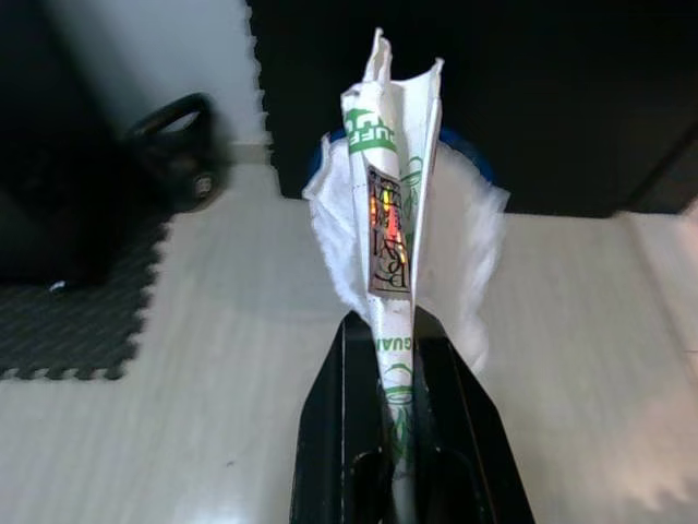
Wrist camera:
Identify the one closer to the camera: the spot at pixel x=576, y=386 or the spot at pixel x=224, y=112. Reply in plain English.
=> the spot at pixel x=576, y=386
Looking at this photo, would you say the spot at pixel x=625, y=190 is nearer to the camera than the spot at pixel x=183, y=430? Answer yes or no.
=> No.
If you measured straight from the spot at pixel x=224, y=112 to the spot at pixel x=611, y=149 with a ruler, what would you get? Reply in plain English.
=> My estimate is 825 millimetres.
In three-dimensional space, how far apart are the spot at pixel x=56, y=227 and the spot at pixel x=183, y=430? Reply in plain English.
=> Approximately 441 millimetres.
